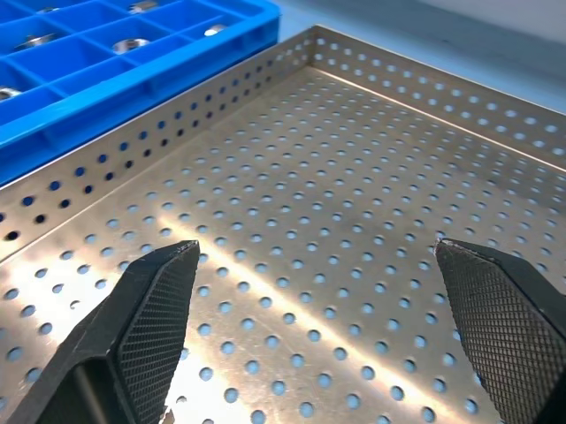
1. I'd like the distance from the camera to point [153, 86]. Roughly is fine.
25 cm
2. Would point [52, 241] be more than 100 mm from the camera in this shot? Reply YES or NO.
YES
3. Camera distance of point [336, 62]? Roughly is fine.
36 cm
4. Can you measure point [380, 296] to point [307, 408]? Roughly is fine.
8 cm
